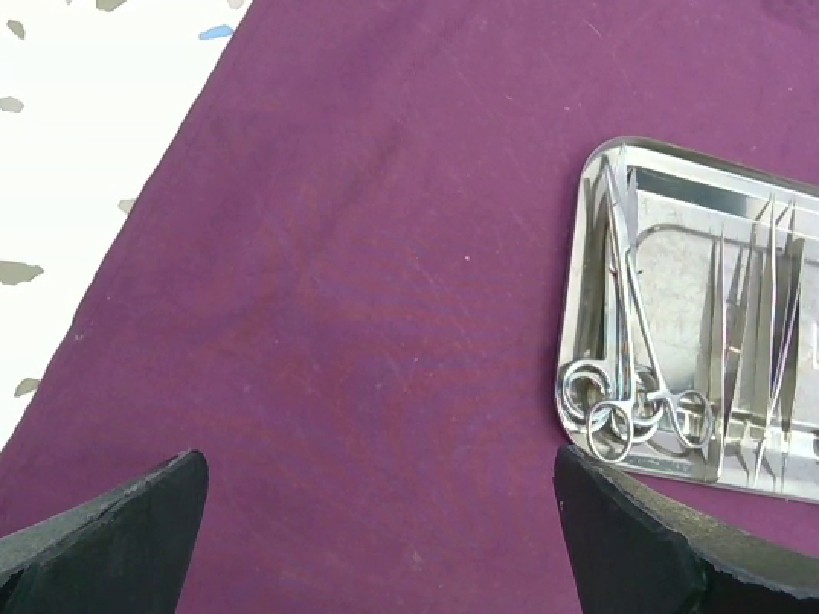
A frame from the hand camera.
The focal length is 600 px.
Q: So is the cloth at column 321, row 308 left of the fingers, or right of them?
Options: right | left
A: left
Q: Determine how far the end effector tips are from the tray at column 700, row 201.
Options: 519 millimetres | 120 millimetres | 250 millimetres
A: 250 millimetres
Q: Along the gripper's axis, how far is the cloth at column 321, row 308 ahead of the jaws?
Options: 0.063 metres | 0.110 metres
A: 0.110 metres
